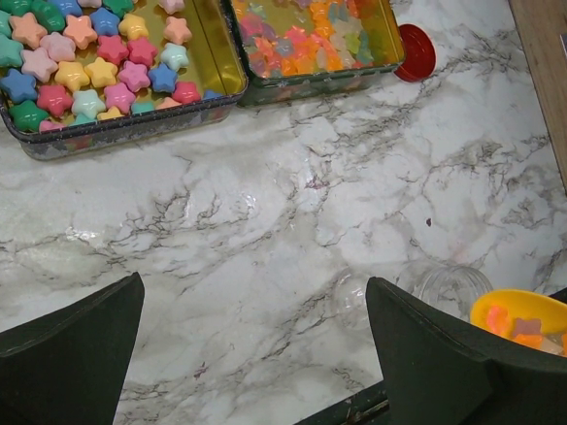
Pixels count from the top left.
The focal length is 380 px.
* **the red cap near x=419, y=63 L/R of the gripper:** right
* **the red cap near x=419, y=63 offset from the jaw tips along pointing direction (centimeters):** 35.4
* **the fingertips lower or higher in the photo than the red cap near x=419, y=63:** lower
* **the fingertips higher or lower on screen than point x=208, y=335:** higher
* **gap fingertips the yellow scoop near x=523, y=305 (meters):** 0.213
